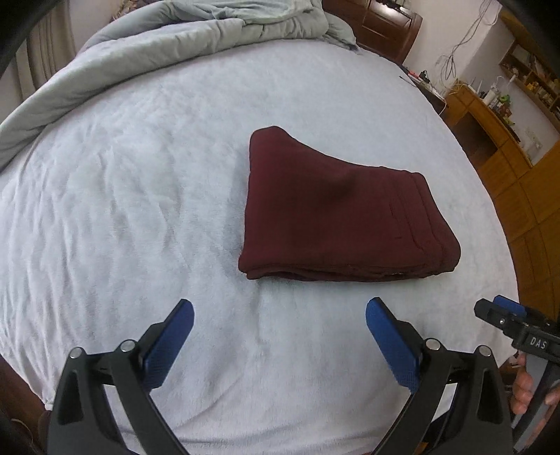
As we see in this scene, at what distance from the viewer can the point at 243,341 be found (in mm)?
210

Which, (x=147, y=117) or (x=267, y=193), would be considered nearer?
(x=267, y=193)

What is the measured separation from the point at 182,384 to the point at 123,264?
0.487 feet

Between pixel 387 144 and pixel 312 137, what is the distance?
21.6 centimetres

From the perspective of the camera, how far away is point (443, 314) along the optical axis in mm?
280

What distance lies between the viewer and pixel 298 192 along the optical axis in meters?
0.236

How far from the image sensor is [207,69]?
18.59 inches

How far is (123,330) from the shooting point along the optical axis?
17.8 centimetres

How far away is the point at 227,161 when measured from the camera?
0.319 m

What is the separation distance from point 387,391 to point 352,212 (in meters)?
0.244

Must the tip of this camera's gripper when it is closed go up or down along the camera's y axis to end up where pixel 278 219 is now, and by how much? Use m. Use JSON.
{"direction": "up", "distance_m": 0.055}

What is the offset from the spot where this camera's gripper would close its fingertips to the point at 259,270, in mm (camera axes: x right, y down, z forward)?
(-19, -4, 86)

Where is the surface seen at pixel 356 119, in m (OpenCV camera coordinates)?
(0.205, -0.319, 0.486)

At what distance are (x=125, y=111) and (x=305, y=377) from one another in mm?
580

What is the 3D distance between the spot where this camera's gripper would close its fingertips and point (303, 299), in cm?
12.1

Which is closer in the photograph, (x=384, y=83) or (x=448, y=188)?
(x=448, y=188)

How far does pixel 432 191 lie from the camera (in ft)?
1.364

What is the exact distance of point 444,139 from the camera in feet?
2.106

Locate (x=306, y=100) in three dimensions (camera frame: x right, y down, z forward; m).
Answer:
(0.070, -0.358, 0.477)

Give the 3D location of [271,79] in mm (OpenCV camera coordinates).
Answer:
(-22, -459, 503)

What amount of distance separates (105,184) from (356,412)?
463 mm

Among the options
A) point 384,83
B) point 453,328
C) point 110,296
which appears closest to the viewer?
point 110,296

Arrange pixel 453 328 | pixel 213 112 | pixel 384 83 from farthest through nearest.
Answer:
1. pixel 384 83
2. pixel 213 112
3. pixel 453 328

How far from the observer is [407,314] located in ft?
0.869

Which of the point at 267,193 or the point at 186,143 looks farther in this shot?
the point at 186,143

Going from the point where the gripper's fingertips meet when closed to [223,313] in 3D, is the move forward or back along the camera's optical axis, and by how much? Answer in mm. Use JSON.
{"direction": "forward", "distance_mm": 84}

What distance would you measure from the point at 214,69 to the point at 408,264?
683 mm
